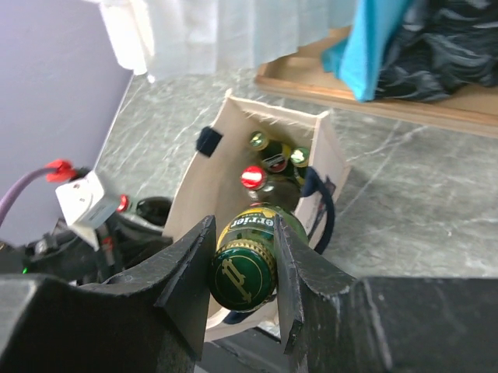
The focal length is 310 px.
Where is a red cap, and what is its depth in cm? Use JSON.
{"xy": [253, 178], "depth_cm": 34.4}
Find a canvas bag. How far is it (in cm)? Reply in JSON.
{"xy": [212, 189], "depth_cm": 49.2}
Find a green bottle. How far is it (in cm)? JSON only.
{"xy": [274, 151], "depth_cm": 50.2}
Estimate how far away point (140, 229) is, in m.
0.40
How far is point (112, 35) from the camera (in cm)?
43.8
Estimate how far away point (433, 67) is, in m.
0.42
